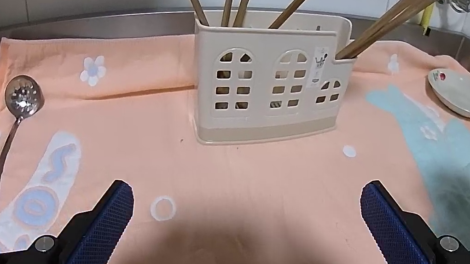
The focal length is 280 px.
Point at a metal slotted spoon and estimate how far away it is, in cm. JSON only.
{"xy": [22, 95], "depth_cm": 31.9}
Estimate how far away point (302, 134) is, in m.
0.362
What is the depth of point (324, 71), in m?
0.316
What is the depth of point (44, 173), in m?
0.254
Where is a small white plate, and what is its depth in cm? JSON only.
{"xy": [462, 93], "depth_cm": 50.1}
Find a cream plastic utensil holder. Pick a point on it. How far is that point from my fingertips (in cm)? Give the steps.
Where the fingertips would meet: at (246, 177), depth ~ 13.1 cm
Cream plastic utensil holder: at (265, 85), depth ~ 30.3 cm
Ahead = object depth - fingertip depth = 30.3 - 13.1 = 17.2 cm
Right of the fingertips ~ 2.0 cm
Down from the fingertips ~ -5.5 cm
Total distance = sqrt(ahead**2 + right**2 + down**2) = sqrt(17.2**2 + 2.0**2 + (-5.5)**2) = 18.2 cm
